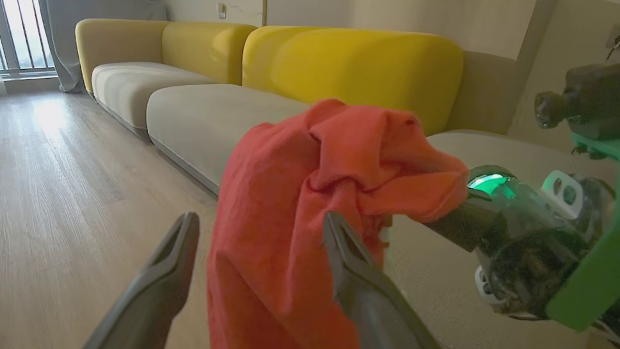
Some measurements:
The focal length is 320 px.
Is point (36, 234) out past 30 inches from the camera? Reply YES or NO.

YES.

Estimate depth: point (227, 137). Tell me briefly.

Point (227, 137) sits about 42.2 inches away.

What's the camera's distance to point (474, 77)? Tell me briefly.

Depth: 52.0 inches.

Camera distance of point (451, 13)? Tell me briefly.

Point (451, 13) sits about 52.8 inches away.

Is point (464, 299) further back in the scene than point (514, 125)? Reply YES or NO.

NO.

